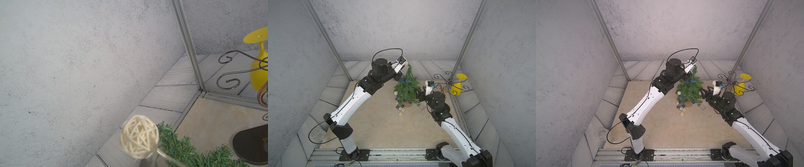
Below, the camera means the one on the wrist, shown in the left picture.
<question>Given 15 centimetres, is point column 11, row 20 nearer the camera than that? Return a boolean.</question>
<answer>false</answer>
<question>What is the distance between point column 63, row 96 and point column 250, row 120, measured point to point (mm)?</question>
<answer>About 709 millimetres apart.</answer>
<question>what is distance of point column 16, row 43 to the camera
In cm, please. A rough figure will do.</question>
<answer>Approximately 34 centimetres.</answer>
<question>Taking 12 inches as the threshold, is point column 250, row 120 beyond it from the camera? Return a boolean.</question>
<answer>true</answer>
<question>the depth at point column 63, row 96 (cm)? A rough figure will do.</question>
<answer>That's 40 centimetres.</answer>
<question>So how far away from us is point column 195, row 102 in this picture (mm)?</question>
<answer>It's roughly 695 millimetres from the lens.</answer>
